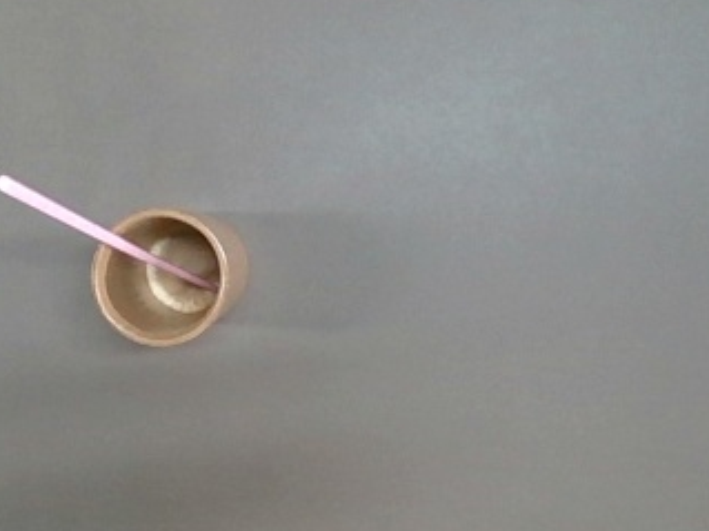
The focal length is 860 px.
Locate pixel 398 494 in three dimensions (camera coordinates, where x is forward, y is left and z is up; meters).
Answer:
(0.643, -0.033, -0.174)

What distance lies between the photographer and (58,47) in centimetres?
61.5

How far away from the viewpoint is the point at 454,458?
2.104ft

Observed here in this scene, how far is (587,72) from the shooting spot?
622 mm

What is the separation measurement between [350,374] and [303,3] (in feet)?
0.876

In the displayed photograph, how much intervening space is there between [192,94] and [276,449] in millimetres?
267

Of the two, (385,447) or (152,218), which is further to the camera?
(385,447)

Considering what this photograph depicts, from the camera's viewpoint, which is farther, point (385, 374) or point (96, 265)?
point (385, 374)

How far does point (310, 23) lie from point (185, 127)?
4.51 inches

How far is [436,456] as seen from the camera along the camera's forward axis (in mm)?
641

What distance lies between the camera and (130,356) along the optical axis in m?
0.632

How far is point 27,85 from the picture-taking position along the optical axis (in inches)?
24.27

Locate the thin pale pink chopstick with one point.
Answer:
(92,229)

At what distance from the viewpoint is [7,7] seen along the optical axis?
0.613 m

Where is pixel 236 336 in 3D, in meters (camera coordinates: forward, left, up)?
(0.632, 0.087, -0.053)

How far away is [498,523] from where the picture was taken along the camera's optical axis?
64.5cm

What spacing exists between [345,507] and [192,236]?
0.233 meters
